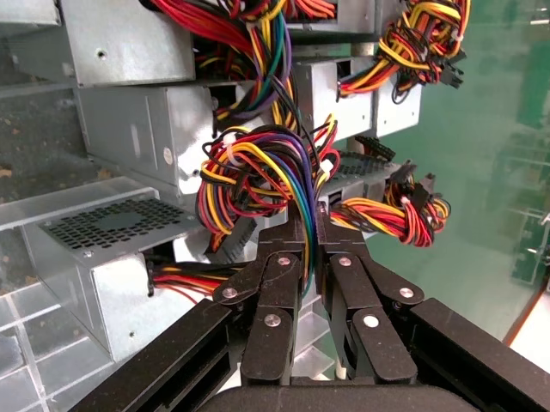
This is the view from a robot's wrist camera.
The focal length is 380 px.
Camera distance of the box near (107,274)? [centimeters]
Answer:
Around 22.1 centimeters.
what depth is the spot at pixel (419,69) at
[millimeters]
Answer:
296 millimeters or so.
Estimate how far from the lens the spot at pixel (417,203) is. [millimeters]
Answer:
I'd estimate 334 millimeters.
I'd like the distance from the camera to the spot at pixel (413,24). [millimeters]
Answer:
281 millimeters.
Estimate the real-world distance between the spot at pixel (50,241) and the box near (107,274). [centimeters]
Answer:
That's roughly 6.2 centimeters.
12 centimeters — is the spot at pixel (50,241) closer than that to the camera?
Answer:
no
